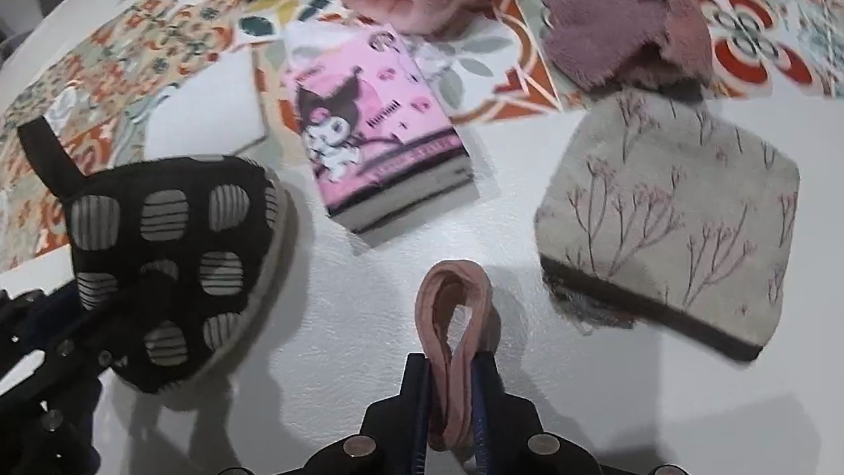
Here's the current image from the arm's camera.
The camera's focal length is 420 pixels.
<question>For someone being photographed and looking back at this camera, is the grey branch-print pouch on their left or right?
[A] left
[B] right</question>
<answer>[A] left</answer>
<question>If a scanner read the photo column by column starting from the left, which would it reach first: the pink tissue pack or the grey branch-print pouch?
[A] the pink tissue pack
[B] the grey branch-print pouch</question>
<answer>[A] the pink tissue pack</answer>
